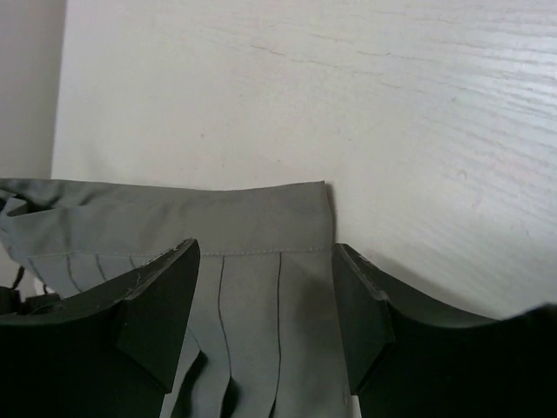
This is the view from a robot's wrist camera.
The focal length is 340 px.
The spot at pixel (x=407, y=15) appears at a camera distance of 6.5 inches.
The z-distance from the camera to the spot at pixel (x=57, y=57) is 24.7 inches.
By my estimate, the spot at pixel (x=266, y=366) is 8.8 inches from the camera.
Looking through the camera, the spot at pixel (x=283, y=151) is about 9.0 inches away.
Along the optical axis, the spot at pixel (x=318, y=214) is offset behind the spot at pixel (x=412, y=120) by 1.5 inches.
By my estimate, the spot at pixel (x=306, y=88) is 8.4 inches from the camera.
Between the spot at pixel (x=306, y=88) and the spot at pixel (x=266, y=366), the distance is 7.1 inches.
The straight-line distance between the spot at pixel (x=318, y=214) and the spot at pixel (x=57, y=57) is 26.6 inches.
